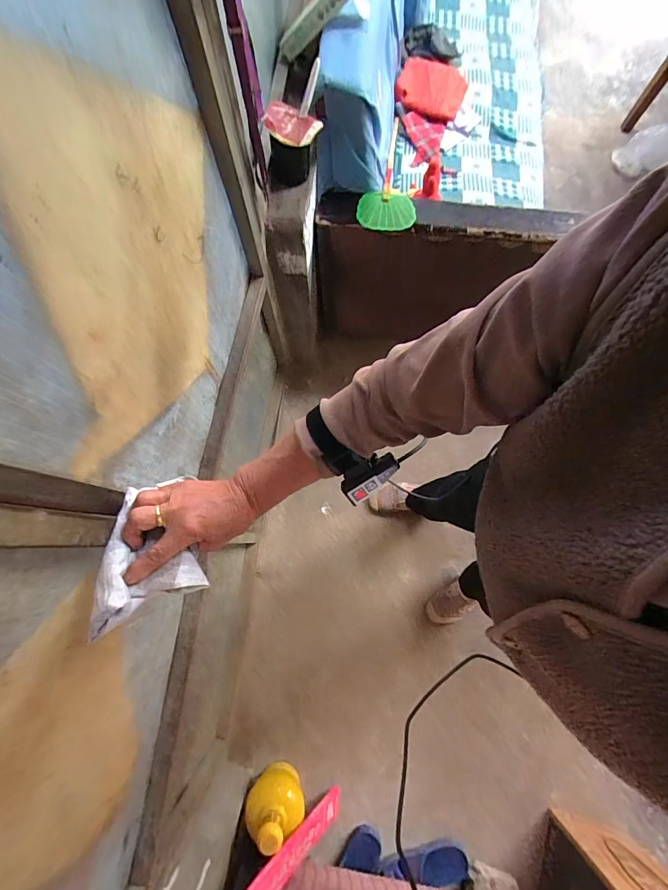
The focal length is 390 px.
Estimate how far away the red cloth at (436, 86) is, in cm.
116.2
